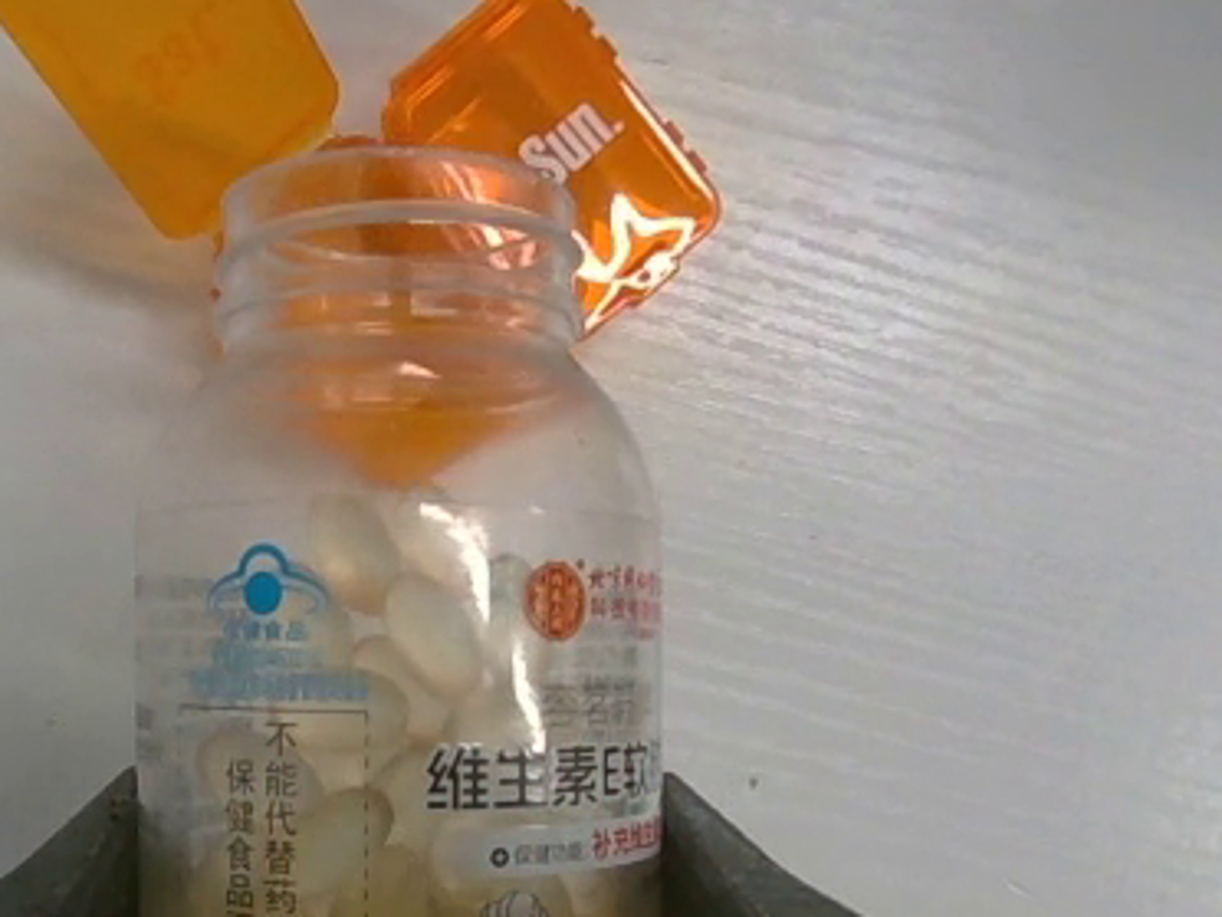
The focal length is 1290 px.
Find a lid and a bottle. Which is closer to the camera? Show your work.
Lid: at (152, 11), depth ≈ 13.8 cm
Bottle: at (402, 537), depth ≈ 10.7 cm
Depths: 10.7 < 13.8
Answer: bottle
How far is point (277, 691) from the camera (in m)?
0.11
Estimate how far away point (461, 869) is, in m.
0.10
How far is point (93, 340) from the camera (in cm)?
18.1
